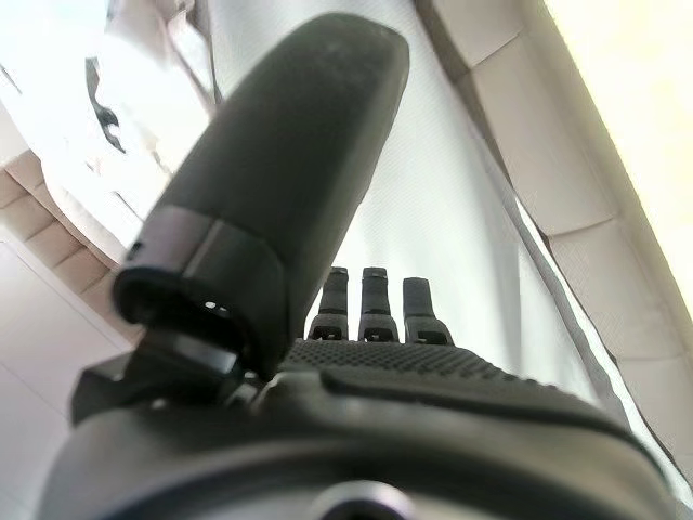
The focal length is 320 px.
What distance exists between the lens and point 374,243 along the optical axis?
44.1 centimetres

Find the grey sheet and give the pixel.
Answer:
(454, 194)
